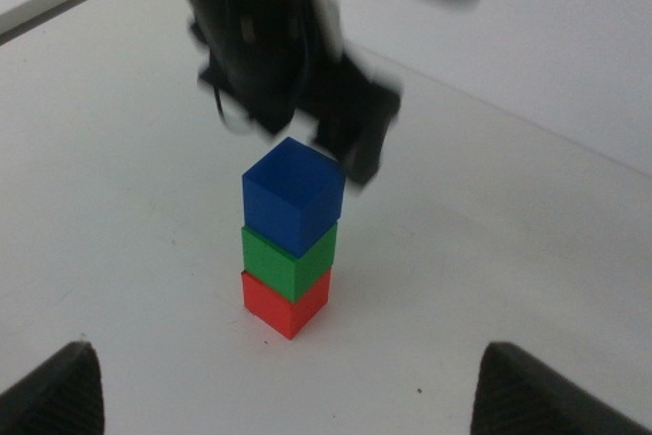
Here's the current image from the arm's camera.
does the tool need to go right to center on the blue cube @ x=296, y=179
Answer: Yes.
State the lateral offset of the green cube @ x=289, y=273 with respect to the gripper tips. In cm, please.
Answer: Right by 1.6 cm.
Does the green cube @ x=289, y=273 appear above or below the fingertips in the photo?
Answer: Above.
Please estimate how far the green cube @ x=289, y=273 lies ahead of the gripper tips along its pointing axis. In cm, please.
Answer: 28.8 cm.
